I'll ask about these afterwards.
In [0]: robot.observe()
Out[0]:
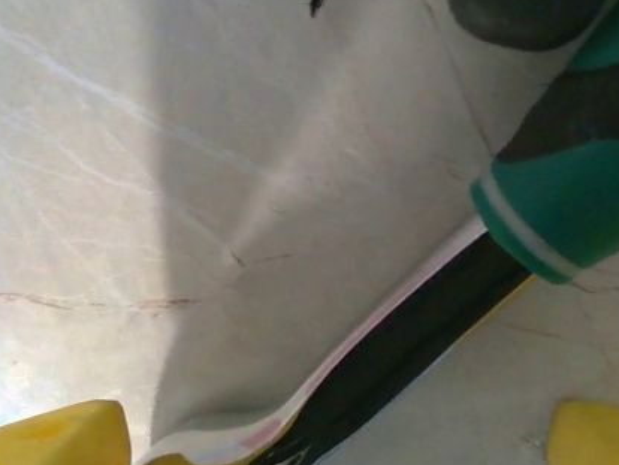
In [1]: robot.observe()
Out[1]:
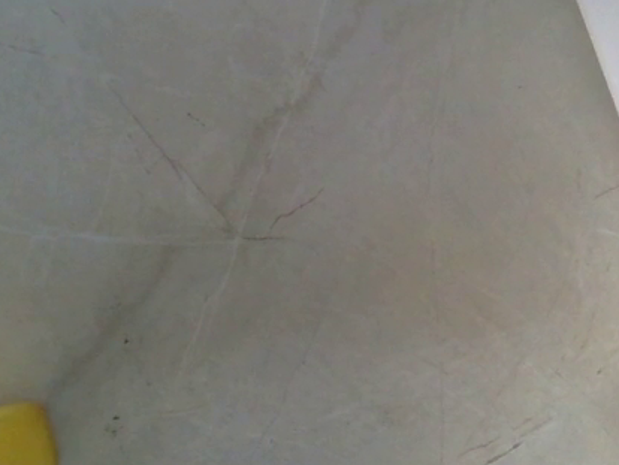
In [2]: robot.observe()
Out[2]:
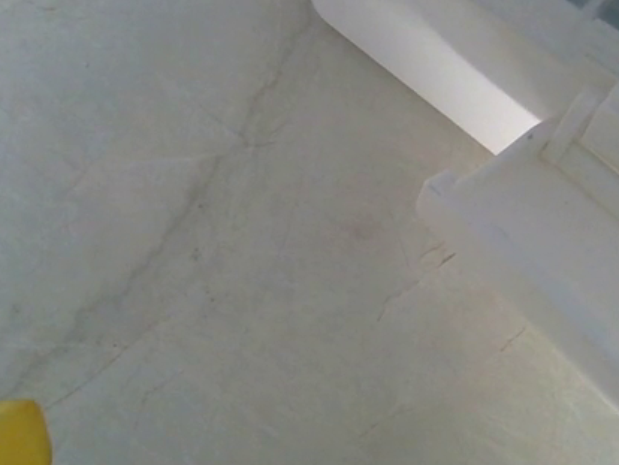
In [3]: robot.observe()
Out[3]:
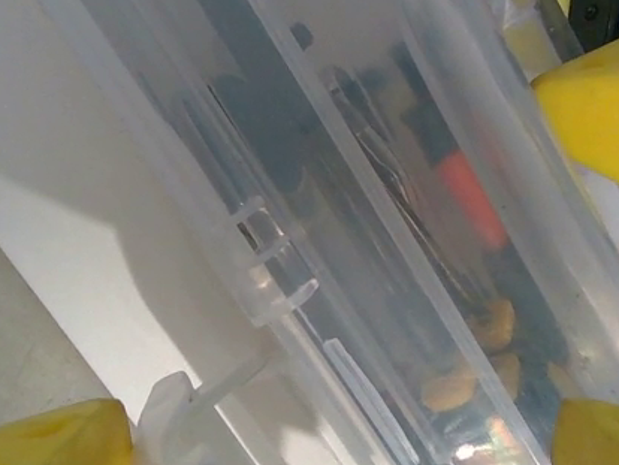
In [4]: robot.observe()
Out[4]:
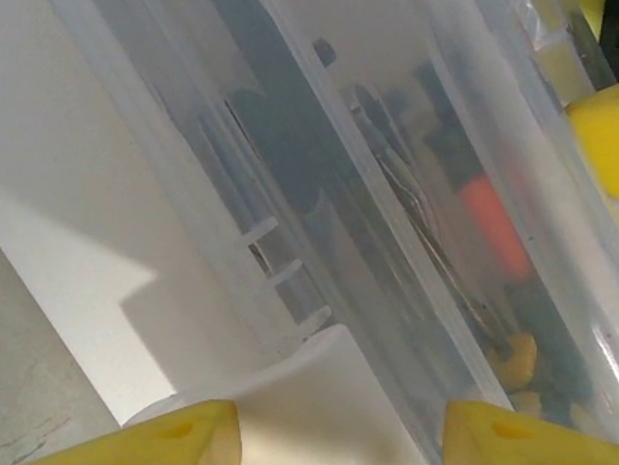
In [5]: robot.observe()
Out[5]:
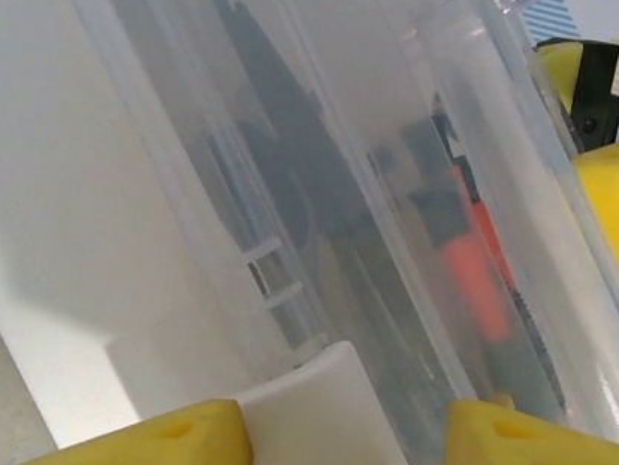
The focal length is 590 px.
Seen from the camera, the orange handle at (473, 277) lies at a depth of 10.7 centimeters.
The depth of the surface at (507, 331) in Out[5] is 10.8 centimeters.
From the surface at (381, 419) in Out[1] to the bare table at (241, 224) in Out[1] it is 4.5 centimeters.
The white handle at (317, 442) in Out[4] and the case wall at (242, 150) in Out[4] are 5.1 centimeters apart.
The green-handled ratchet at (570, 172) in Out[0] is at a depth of 5.8 centimeters.
